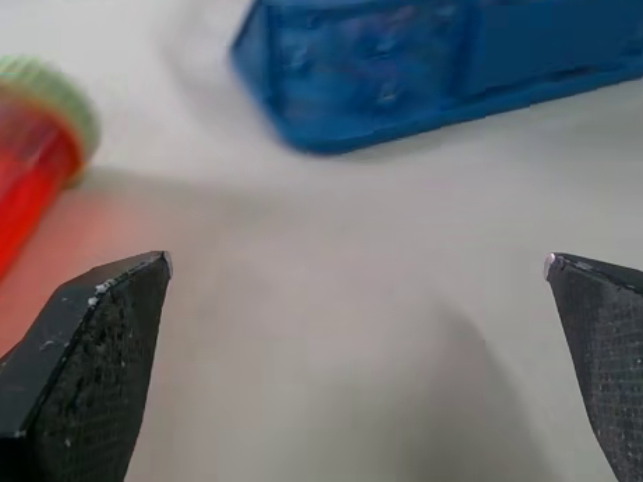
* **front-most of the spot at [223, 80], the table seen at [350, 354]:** The table seen at [350, 354]
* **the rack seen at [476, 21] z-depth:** 15.9 cm
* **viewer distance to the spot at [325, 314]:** 12.3 cm
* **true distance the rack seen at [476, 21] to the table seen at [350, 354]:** 10.4 cm
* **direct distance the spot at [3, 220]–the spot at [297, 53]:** 10.5 cm
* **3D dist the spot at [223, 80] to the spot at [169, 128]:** 3.2 cm
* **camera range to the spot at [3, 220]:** 12.1 cm
